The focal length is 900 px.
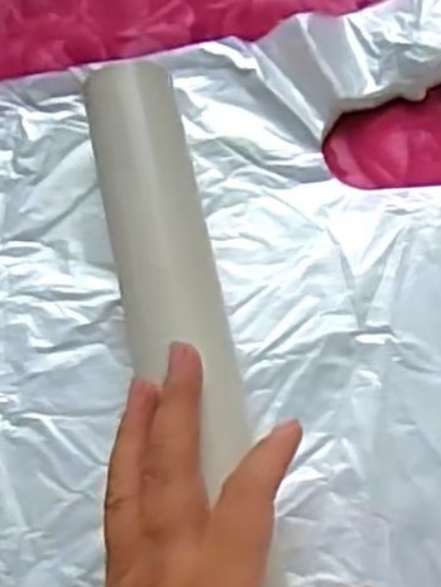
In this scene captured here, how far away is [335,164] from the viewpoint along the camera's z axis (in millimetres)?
398

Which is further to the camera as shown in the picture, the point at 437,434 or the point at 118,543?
the point at 437,434

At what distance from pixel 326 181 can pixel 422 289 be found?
0.214ft

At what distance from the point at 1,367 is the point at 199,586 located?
0.457 ft

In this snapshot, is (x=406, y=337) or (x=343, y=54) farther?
(x=343, y=54)

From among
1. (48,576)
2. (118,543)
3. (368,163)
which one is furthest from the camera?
(368,163)

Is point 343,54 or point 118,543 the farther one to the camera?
point 343,54

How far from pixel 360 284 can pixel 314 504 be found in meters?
0.093

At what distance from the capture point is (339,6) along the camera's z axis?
0.429 metres

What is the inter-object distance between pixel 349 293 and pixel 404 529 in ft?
0.323

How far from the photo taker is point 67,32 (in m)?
0.428

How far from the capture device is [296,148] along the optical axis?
15.70 inches

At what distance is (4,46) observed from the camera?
1.386 feet

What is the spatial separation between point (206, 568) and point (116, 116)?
0.604 feet

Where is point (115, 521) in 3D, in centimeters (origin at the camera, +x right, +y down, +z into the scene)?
(-3.5, 7.7, 30.4)

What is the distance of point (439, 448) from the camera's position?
0.344 metres

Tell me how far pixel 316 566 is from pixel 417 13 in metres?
0.246

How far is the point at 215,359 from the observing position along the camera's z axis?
0.337m

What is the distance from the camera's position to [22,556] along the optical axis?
34.4cm

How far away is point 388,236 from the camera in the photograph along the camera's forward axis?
380 millimetres

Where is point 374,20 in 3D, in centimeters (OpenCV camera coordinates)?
(7.0, -12.3, 40.7)

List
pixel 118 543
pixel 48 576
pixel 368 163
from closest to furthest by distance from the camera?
pixel 118 543, pixel 48 576, pixel 368 163

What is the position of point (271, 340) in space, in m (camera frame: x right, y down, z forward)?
(0.021, 0.019, 0.365)
